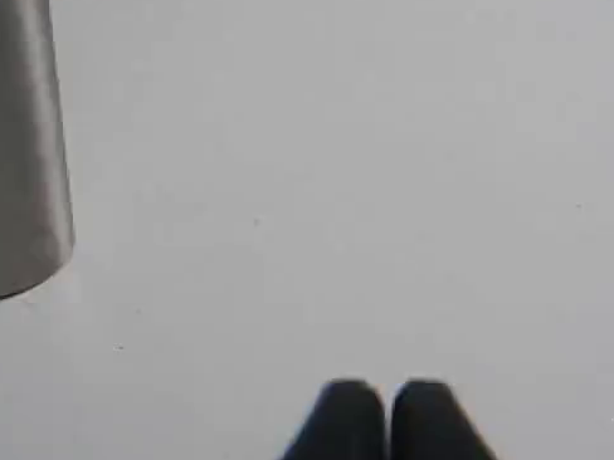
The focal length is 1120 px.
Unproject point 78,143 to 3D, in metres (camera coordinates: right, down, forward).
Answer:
(-0.102, -0.039, 0.514)

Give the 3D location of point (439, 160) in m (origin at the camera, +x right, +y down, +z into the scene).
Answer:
(0.059, -0.031, 0.497)

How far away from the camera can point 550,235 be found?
0.445 metres

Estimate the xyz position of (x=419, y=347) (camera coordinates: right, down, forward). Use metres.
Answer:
(0.039, 0.041, 0.392)

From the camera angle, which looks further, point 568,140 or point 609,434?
point 568,140

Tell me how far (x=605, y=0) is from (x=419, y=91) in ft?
0.517

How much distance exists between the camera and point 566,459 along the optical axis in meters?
0.346

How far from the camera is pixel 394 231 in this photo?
450 millimetres

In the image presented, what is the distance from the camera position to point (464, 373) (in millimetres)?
380

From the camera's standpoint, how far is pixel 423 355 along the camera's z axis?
388 millimetres

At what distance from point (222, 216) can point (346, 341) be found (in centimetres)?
9.5

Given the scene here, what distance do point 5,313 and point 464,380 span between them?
16.7cm

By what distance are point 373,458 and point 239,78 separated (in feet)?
1.569

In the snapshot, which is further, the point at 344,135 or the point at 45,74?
the point at 344,135

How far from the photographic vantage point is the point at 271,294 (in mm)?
418

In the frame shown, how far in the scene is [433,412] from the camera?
0.353 feet

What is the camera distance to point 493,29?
60.8cm

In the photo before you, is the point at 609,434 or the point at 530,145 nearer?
the point at 609,434

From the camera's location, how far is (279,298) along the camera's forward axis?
41.7cm

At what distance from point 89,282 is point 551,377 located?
0.174 m

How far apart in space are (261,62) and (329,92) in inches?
1.95
